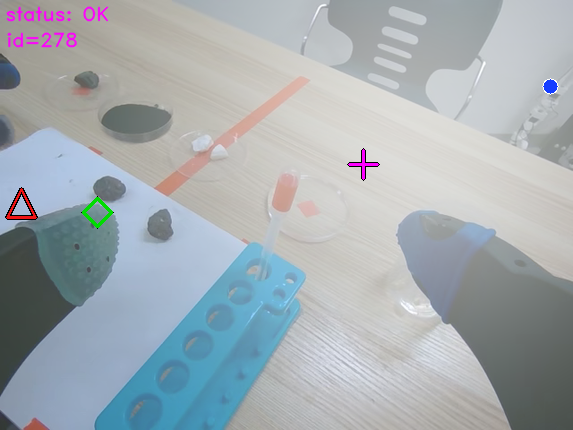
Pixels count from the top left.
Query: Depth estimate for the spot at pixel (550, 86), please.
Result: About 147.9 cm
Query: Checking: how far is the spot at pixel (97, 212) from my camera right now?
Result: About 9.8 cm
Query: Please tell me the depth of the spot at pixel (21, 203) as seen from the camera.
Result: About 34.0 cm
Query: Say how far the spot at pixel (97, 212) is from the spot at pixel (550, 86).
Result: About 188.4 cm
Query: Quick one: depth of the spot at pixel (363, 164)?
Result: About 45.1 cm
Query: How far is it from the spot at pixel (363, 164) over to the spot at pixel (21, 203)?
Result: About 37.7 cm
